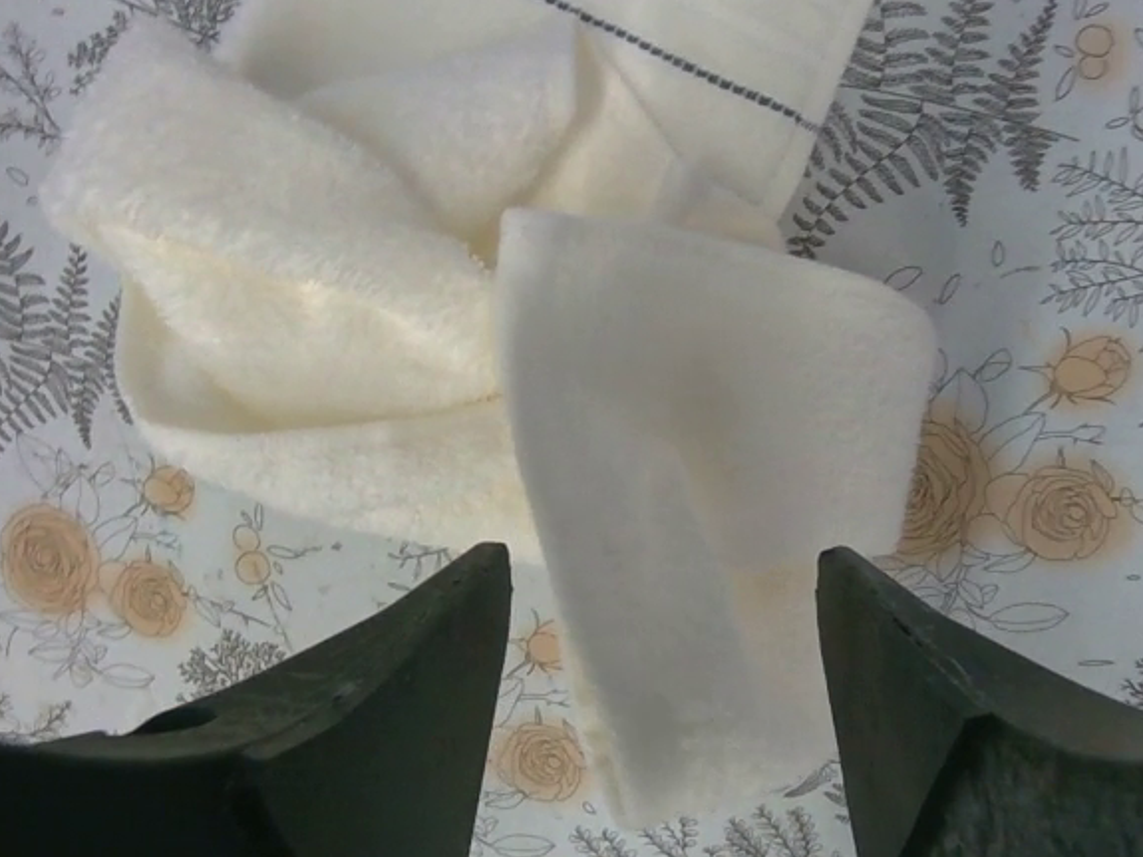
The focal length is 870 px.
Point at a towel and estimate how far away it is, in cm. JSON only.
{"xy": [666, 368], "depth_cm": 18.0}
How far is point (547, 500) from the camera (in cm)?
16.7
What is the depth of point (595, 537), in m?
0.172
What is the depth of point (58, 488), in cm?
29.3
